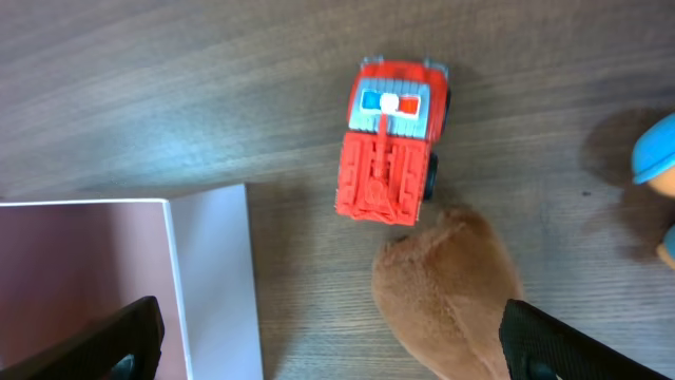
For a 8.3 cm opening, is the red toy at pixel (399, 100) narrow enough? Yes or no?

yes

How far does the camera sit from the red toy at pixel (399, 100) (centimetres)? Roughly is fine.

Its depth is about 18 cm.

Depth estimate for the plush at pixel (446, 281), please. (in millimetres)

That's 173 mm.

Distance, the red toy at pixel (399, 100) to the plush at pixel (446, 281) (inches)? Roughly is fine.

Straight line: 4 in.

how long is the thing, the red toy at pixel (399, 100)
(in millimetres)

Best guess, 92 mm.

